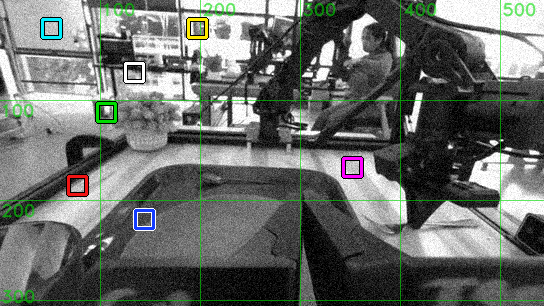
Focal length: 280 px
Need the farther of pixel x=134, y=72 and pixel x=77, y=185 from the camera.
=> Pixel x=134, y=72 is more distant.
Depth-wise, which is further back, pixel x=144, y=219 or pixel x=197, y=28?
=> Probably pixel x=197, y=28.
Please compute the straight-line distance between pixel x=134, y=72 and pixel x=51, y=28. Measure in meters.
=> I'd say 1.06m.
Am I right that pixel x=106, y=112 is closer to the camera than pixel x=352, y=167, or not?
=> No
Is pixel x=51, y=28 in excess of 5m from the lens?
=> No
